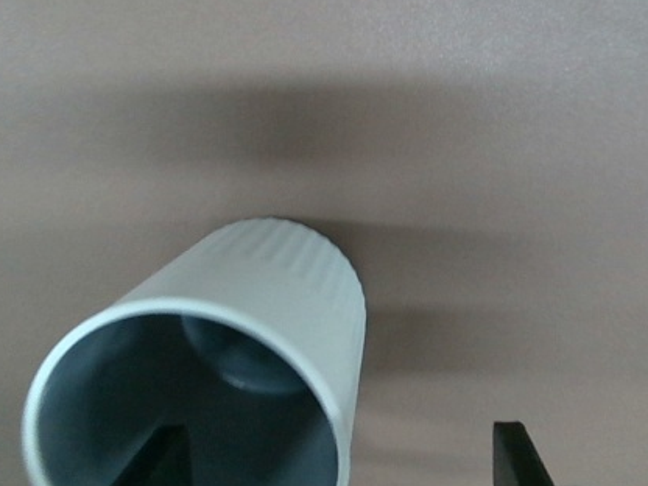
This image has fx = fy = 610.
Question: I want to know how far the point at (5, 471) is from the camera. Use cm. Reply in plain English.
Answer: Relative to the camera, the point at (5, 471) sits at a depth of 28.5 centimeters.

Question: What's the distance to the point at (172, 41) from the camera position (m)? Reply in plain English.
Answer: The depth of the point at (172, 41) is 0.222 meters.

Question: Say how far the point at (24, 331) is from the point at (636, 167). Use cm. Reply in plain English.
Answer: Taking depth into account, the point at (24, 331) and the point at (636, 167) are 25.2 centimeters apart.

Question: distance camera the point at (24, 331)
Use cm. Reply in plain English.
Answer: The distance between the lens and the point at (24, 331) is 26.4 centimeters.

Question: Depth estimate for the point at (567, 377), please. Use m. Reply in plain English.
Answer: The camera is separated from the point at (567, 377) by 0.234 meters.

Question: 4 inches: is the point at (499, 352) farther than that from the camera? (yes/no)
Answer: yes

